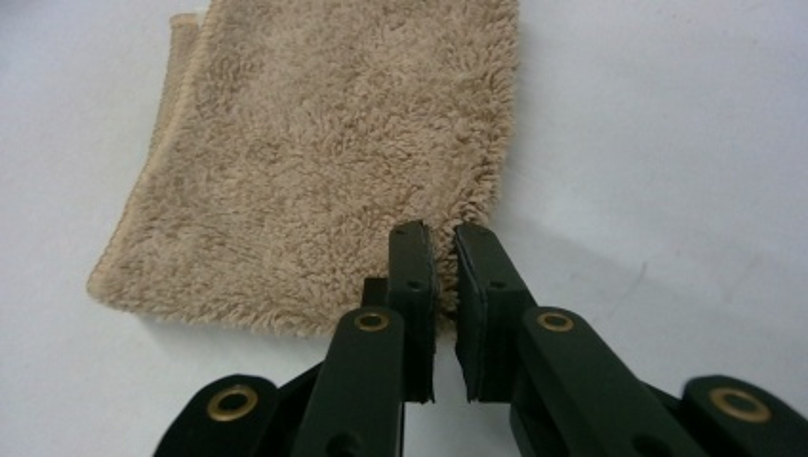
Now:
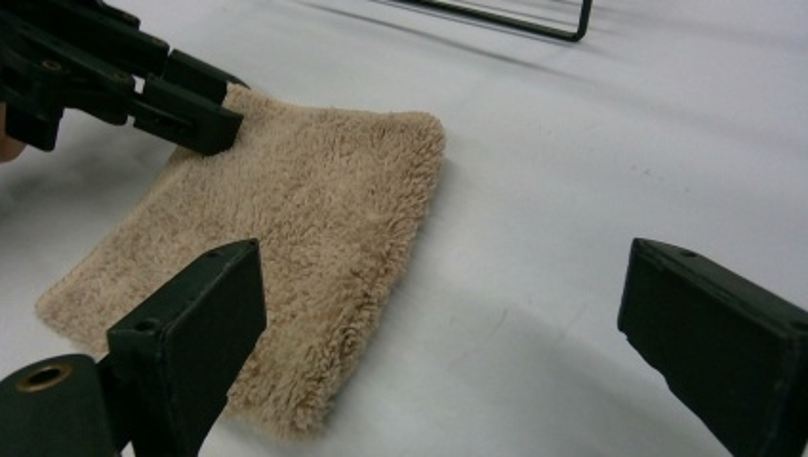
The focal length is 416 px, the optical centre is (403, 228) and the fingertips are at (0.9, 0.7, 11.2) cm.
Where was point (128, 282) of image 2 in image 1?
[195, 233]
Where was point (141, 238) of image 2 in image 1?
[184, 182]
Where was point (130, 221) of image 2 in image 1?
[158, 165]
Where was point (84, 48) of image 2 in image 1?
out of view
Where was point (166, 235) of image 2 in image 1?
[213, 172]
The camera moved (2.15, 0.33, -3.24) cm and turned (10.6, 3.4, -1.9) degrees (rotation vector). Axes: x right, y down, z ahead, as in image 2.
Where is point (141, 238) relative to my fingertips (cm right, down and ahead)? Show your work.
In image 1: (184, 182)
Lens distortion: small, but the point shifts too little to triangulate reliably
Depth by eye ≈ 17.0 cm
Right of the camera = (x - centre x) × depth / focal length = (141 - 403) × 17.0 / 416 = -10.7 cm
Down from the camera = (y - centre y) × depth / focal length = (238 - 228) × 17.0 / 416 = 0.4 cm
From the fingertips = (right, down, depth) - fingertips = (-10.7, 0.4, 17.0) - (0.9, 0.7, 11.2) = (-11.6, -0.3, 5.8) cm
Between the fingers? no
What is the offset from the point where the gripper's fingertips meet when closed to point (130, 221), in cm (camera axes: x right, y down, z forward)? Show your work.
In image 1: (158, 165)
Lens distortion: small, but the point shifts too little to triangulate reliably
Depth by eye ≈ 17.6 cm
Right of the camera ≈ -11.7 cm
Down from the camera ≈ -0.3 cm
From the fingertips = (right, down, depth) - fingertips = (-11.7, -0.3, 17.6) - (0.9, 0.7, 11.2) = (-12.6, -1.0, 6.4) cm
Between the fingers? no
